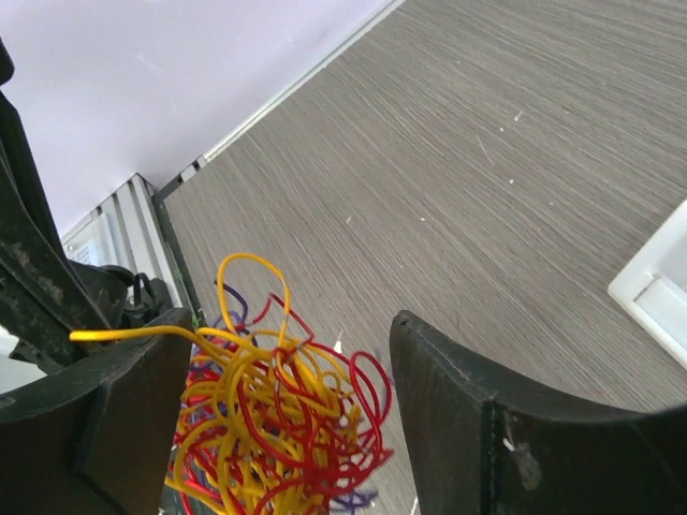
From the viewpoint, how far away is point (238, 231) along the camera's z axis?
19.07 inches

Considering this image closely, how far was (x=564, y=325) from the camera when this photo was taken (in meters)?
0.31

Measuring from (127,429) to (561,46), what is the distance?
46.0 cm

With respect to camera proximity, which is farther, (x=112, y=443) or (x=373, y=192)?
(x=373, y=192)

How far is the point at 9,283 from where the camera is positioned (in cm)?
9.1

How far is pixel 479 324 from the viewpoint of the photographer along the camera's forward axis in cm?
33.2

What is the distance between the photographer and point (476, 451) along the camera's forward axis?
8.2cm

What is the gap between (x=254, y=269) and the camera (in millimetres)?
449

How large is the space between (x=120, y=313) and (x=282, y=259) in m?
0.15

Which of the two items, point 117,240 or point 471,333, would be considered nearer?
point 471,333

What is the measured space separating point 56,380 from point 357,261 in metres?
0.33

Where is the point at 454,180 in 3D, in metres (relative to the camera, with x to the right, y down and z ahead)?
(0.092, -0.064, 0.400)

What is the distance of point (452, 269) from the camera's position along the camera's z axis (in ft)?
1.19

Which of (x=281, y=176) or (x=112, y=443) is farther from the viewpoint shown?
(x=281, y=176)

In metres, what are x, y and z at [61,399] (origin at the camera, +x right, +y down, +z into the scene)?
(-0.046, 0.023, 0.071)

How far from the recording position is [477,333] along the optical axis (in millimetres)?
330

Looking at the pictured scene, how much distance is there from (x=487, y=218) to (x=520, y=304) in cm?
7.6
